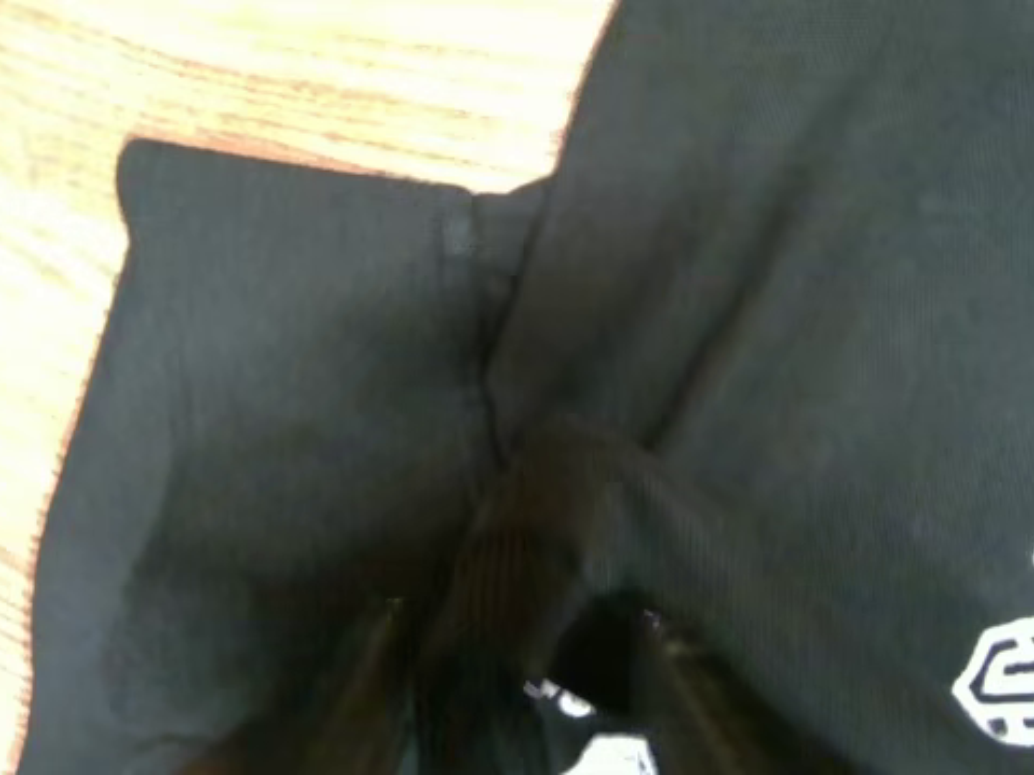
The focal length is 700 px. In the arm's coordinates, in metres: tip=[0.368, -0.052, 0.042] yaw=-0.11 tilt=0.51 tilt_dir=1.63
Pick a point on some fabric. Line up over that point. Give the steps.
Fabric: pixel (789, 367)
Where the gripper would land: (541, 574)
Gap right in the image ≈ 0.047 m
Gap up in the image ≈ 0.040 m
Image right, in the arm's axes = (cos(yaw), sin(yaw)) = (cos(-0.11), sin(-0.11)) = (0.994, -0.110)
Image up, in the arm's axes = (-sin(yaw), cos(yaw)) = (0.110, 0.994)
Move = gap right × image right + gap up × image up = 0.047 × (0.994, -0.110) + 0.040 × (0.110, 0.994) = (0.051, 0.035) m
New position = tip + move = (0.368, -0.052) + (0.051, 0.035) = (0.419, -0.017) m
Distance to move = √(0.051² + 0.035²) = 0.062 m
Lined up to begin with (within 0.02 m)? 0.062 ≥ 0.02, so no
